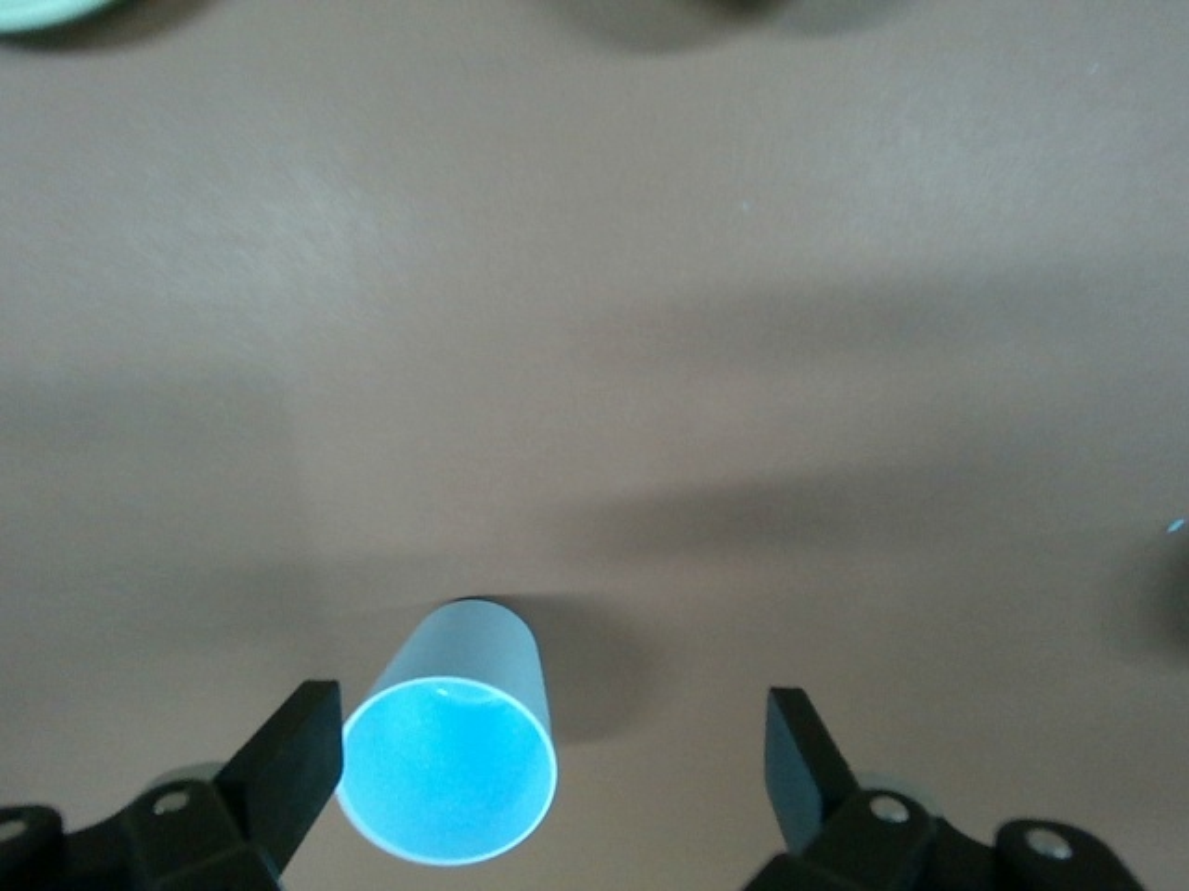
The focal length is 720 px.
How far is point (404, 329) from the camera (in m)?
0.292
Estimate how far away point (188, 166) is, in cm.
27.4
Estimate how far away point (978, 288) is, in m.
0.295
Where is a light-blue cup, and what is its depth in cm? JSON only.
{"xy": [448, 784], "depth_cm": 28.1}
